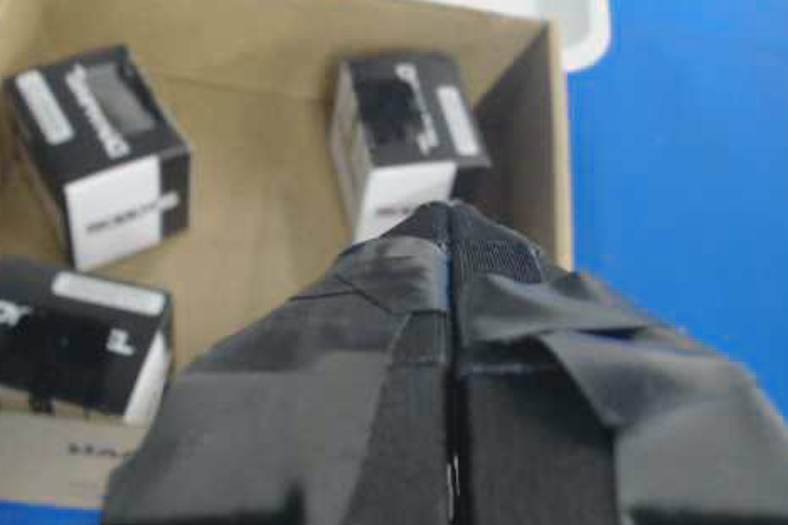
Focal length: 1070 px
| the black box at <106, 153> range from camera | 14.6 in |
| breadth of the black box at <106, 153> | 2.3 in |
